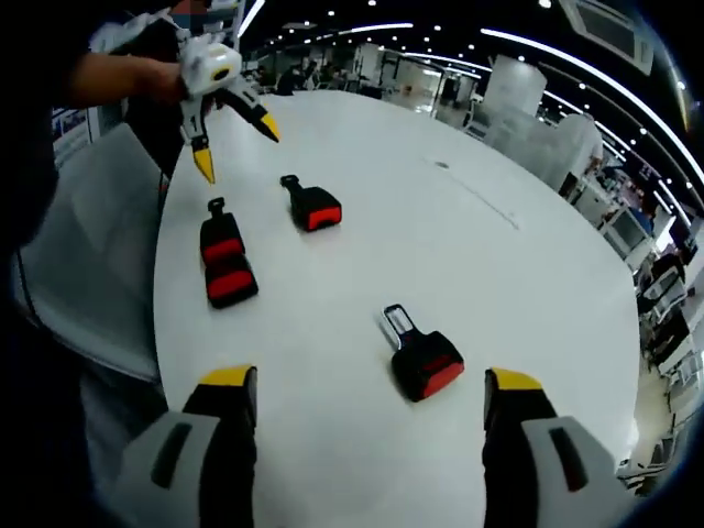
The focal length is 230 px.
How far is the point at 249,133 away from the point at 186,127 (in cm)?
43.0

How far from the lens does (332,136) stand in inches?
22.05

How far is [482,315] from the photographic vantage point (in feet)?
0.785

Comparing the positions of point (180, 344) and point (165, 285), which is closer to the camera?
point (180, 344)

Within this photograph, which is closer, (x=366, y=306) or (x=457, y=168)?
(x=366, y=306)

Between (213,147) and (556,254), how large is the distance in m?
0.863

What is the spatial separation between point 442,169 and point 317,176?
0.316 meters

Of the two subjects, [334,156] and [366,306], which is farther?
[334,156]

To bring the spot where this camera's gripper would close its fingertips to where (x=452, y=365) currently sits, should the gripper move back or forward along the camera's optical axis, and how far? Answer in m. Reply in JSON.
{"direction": "forward", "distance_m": 0.041}

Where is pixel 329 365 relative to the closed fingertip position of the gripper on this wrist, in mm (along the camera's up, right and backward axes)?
(-19, -29, -57)

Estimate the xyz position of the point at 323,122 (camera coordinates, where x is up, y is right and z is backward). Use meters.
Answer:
(0.499, -0.121, -0.673)

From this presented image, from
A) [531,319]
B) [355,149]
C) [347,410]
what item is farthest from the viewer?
[355,149]

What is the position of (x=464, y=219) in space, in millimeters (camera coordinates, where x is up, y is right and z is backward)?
(86, 182, -368)

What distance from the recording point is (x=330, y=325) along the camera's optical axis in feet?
0.682

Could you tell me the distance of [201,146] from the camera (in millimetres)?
219

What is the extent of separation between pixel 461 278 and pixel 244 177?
0.390 meters

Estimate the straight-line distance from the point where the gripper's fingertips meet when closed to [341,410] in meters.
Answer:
0.062

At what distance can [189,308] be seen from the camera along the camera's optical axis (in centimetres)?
18.9

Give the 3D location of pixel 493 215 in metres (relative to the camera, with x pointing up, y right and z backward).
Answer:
(0.109, 0.269, -0.405)

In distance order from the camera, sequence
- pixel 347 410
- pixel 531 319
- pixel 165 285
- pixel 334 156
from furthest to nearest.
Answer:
pixel 334 156
pixel 531 319
pixel 165 285
pixel 347 410

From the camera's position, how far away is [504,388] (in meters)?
0.078

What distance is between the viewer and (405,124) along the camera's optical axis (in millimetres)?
799

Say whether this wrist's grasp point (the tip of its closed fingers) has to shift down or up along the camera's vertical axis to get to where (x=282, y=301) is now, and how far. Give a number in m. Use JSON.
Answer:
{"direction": "up", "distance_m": 0.030}

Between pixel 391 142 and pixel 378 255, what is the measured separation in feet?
1.569

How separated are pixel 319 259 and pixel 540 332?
0.989 feet

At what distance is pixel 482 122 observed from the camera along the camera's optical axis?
219.9 centimetres

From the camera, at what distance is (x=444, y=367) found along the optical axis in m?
0.164
